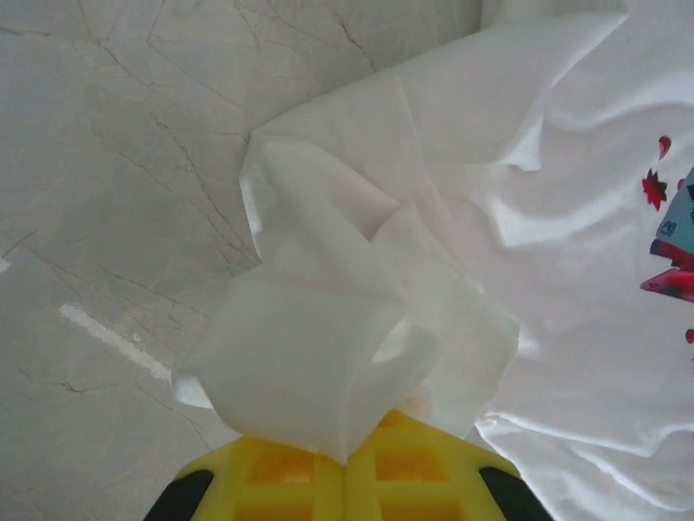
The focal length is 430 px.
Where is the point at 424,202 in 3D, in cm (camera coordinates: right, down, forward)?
(3.4, -2.4, 17.1)

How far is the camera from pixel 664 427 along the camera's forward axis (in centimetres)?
29.0

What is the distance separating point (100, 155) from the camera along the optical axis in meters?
0.129

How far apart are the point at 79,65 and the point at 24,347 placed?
0.089m

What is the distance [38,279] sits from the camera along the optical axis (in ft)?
0.432

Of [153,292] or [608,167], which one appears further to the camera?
[608,167]

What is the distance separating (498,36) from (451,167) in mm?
48

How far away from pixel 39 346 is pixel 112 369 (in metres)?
0.023

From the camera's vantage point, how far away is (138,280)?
14.3 centimetres

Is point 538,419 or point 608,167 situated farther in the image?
point 538,419

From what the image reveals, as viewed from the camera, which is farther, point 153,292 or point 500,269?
point 500,269

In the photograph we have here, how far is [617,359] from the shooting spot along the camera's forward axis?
0.832ft

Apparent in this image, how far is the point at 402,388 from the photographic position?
0.270ft

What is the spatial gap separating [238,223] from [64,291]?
5.9 centimetres

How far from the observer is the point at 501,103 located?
153 mm

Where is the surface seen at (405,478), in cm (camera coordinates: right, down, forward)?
(1.1, 3.7, 7.3)

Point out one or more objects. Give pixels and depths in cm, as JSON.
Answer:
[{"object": "bunched white cloth", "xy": [347, 337], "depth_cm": 8.3}]

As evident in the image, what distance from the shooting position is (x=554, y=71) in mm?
147
